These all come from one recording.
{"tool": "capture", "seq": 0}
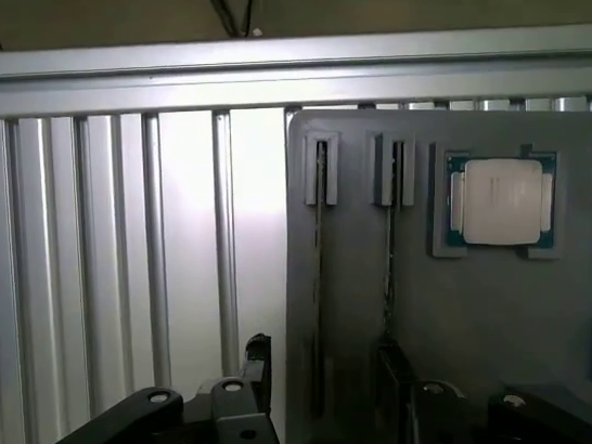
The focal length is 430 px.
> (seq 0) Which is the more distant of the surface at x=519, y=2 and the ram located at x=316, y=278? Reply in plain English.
The more distant is the surface at x=519, y=2.
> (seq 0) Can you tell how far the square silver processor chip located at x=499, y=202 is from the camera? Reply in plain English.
It's roughly 21.1cm from the lens.
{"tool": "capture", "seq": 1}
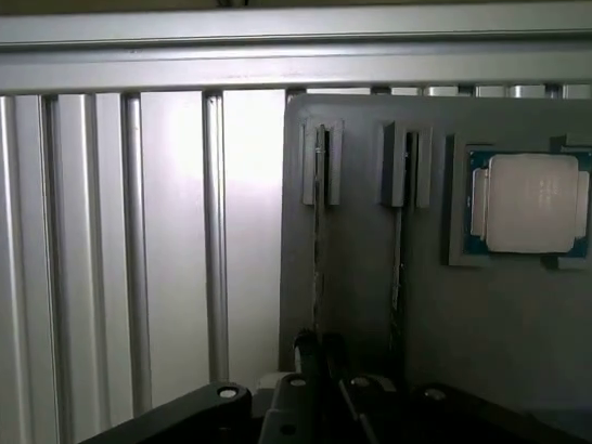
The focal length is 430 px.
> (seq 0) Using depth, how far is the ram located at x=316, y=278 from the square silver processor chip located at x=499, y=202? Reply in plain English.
About 9.7cm, straight-line.
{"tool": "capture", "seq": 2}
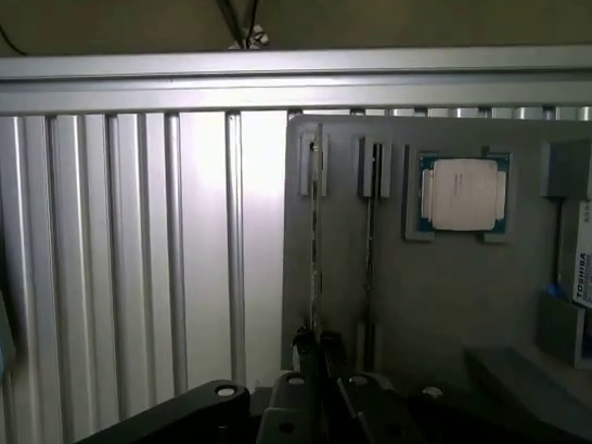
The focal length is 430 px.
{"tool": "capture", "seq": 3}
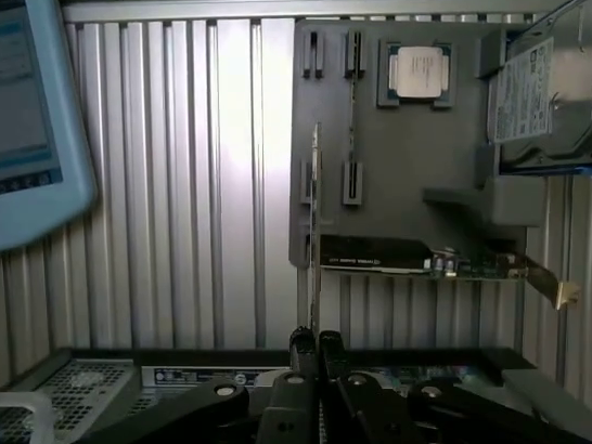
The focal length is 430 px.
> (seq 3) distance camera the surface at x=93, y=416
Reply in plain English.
That's 29.5cm.
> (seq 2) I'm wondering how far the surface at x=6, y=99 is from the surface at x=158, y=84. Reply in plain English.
Roughly 9.9cm in a straight line.
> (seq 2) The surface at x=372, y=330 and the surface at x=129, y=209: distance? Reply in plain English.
They're about 17.1cm apart.
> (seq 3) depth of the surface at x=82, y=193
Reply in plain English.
It's about 34.4cm away.
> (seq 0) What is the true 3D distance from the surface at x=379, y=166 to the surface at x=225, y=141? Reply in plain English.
8.4cm or so.
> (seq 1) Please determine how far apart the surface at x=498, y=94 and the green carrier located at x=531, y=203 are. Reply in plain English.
About 5.5cm apart.
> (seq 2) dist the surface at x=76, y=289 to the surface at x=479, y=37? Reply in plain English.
It's about 114.2cm.
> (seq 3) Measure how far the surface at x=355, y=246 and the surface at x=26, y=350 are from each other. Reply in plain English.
Approximately 32.4cm.
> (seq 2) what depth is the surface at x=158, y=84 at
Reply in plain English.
Maybe 26.8cm.
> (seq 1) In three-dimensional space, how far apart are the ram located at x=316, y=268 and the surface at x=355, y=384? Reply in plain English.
Approximately 8.8cm.
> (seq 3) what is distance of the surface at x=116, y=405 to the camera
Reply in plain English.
Looks like 32.2cm.
